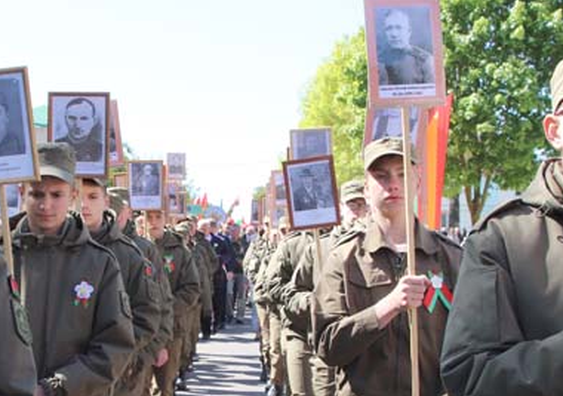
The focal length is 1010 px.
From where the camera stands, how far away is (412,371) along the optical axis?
475cm

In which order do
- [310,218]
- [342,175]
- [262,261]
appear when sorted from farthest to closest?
1. [342,175]
2. [262,261]
3. [310,218]

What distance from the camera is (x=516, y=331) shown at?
3.08 meters

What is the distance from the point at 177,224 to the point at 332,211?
8.64 metres

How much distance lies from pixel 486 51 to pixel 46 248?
3069 centimetres

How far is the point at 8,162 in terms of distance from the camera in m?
4.88

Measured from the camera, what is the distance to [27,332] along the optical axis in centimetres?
343

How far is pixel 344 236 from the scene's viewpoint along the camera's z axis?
5585 millimetres

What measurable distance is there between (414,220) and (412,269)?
0.24 m

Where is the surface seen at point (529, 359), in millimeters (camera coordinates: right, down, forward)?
(705, 460, 2903)

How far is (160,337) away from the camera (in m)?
7.94

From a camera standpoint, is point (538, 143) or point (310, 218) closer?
point (310, 218)

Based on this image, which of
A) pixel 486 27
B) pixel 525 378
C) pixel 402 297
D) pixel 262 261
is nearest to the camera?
pixel 525 378

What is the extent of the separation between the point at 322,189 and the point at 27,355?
499cm

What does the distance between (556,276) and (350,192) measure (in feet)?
16.5

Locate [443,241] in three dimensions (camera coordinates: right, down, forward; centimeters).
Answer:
(87, 23, 546)

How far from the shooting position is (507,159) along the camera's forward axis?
34.7 meters

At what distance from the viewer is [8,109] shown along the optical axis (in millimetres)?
4983

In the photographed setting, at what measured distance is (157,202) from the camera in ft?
35.6

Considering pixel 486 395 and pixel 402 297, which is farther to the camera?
pixel 402 297

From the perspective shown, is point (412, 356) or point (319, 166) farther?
point (319, 166)

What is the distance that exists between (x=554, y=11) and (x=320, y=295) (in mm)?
30180

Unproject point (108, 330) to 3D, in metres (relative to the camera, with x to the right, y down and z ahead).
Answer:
(-0.85, 0.65, 4.90)
